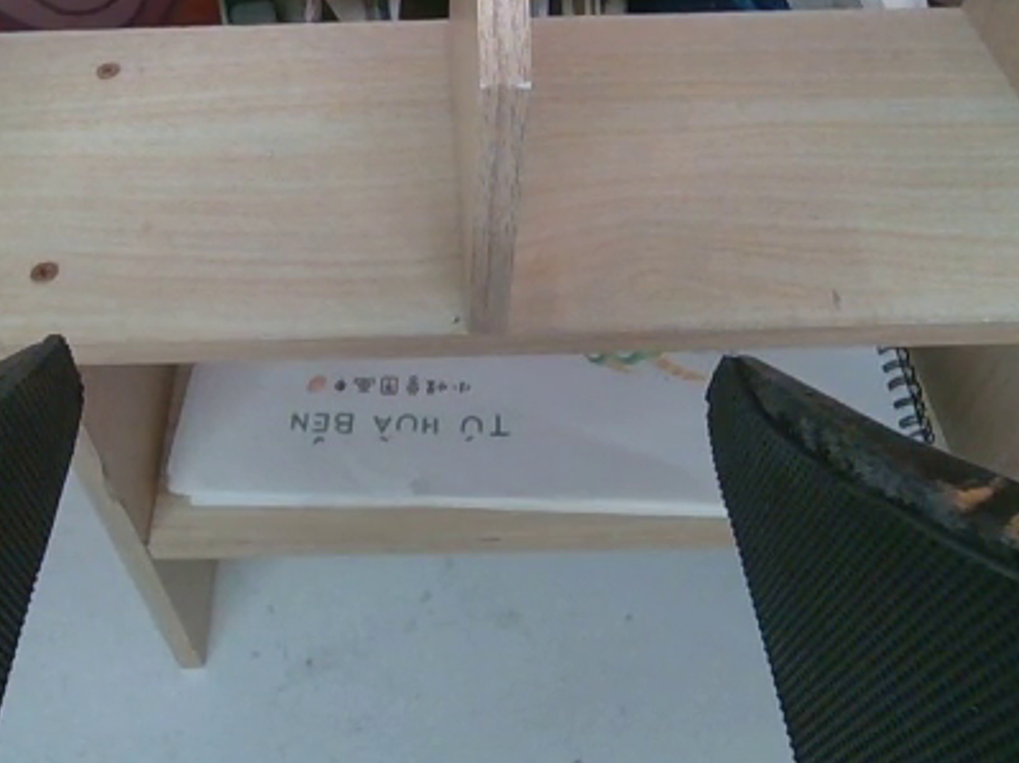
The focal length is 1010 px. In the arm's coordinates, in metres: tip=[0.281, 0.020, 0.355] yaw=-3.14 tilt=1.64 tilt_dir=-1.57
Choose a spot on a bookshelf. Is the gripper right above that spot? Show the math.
Bookshelf: pixel (981, 185)
Going straight down, the gripper lands at: (414, 648)
Error right in the picture ≈ 0.175 m
Error up in the picture ≈ 0.142 m
Picture right, in the arm's axes = (cos(yaw), sin(yaw)) = (cos(-3.14), sin(-3.14)) = (-1.000, -0.002)
Picture up, in the arm's axes = (-sin(yaw), cos(yaw)) = (0.002, -1.000)
Move = error right × picture right + error up × picture up = 0.175 × (-1.000, -0.002) + 0.142 × (0.002, -1.000) = (-0.175, -0.142) m
Target = tip + move = (0.281, 0.020) + (-0.175, -0.142) = (0.106, -0.122) m
Distance to move = √((-0.175)² + (-0.142)²) = 0.225 m
Lined up (within 0.02 m)? 0.225 ≥ 0.02, so no
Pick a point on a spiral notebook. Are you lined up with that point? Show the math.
Spiral notebook: pixel (601, 432)
Going straight down, the gripper lands at: (414, 648)
Error right in the picture ≈ 0.067 m
Error up in the picture ≈ 0.126 m
Picture right, in the arm's axes = (cos(yaw), sin(yaw)) = (cos(-3.14), sin(-3.14)) = (-1.000, -0.002)
Picture up, in the arm's axes = (-sin(yaw), cos(yaw)) = (0.002, -1.000)
Move = error right × picture right + error up × picture up = 0.067 × (-1.000, -0.002) + 0.126 × (0.002, -1.000) = (-0.067, -0.126) m
Target = tip + move = (0.281, 0.020) + (-0.067, -0.126) = (0.214, -0.106) m
Distance to move = √((-0.067)² + (-0.126)²) = 0.143 m
Lined up (within 0.02 m)? 0.143 ≥ 0.02, so no
